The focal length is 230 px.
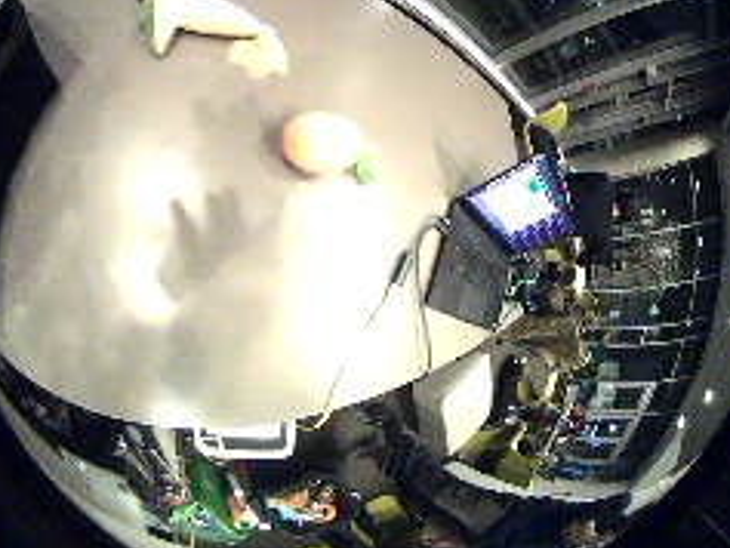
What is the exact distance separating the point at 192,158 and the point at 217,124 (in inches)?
2.27

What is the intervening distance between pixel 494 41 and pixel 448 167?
8.199 feet

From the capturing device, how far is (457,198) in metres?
0.49

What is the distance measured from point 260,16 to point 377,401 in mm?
1635

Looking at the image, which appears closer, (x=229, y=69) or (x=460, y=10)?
(x=229, y=69)

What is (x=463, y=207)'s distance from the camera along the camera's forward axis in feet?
1.69

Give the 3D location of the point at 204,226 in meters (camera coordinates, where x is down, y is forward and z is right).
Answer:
(-0.046, 0.245, -0.197)

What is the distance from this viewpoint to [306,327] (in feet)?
1.12

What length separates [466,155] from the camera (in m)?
0.54

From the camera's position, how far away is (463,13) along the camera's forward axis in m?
1.09

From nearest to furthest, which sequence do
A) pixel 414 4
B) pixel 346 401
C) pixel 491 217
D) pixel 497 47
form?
pixel 346 401 → pixel 491 217 → pixel 414 4 → pixel 497 47

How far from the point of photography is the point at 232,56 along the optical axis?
8.01 inches

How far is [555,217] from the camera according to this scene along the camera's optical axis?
0.50 metres

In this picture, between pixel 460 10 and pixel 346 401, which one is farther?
pixel 460 10

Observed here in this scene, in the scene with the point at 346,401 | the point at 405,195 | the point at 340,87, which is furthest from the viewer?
the point at 405,195

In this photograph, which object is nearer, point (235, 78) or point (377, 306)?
point (235, 78)

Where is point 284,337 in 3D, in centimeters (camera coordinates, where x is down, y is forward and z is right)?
(9.3, 32.3, -11.0)

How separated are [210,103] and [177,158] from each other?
91 mm

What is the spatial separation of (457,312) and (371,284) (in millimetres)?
252

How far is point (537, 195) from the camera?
443mm

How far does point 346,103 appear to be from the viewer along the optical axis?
1.071 ft

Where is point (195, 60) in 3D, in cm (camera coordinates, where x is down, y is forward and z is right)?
(-27.6, 17.8, -25.0)

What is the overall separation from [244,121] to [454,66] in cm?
68.3
